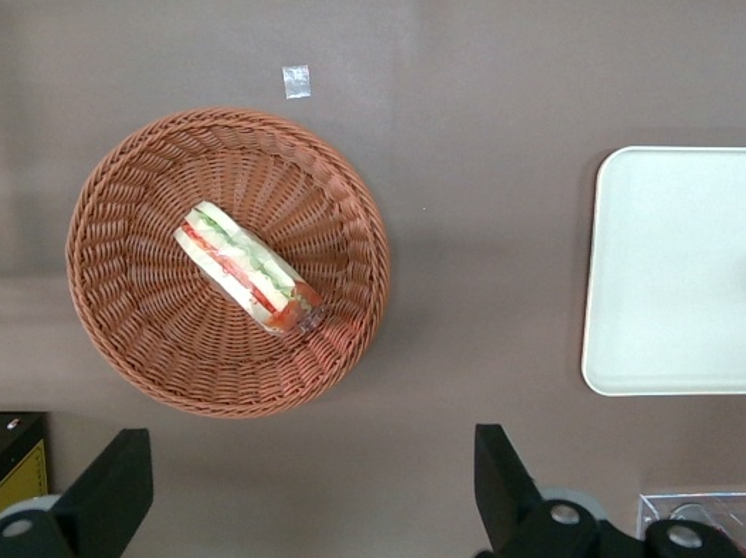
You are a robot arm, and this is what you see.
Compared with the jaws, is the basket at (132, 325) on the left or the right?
left
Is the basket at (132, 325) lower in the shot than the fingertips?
no
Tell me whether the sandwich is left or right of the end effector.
left
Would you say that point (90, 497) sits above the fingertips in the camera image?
no
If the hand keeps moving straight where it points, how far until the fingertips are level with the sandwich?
approx. 30 centimeters
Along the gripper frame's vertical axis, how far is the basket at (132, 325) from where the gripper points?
down by 10 centimeters
